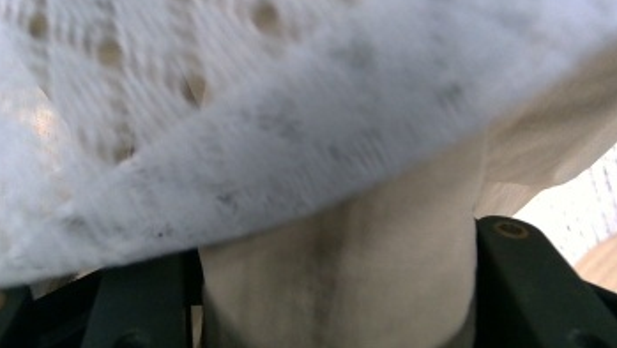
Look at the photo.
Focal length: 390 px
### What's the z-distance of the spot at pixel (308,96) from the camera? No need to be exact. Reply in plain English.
The spot at pixel (308,96) lies at roughly 6 cm from the camera.

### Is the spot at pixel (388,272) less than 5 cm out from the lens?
No.

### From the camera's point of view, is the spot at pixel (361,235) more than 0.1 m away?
No.

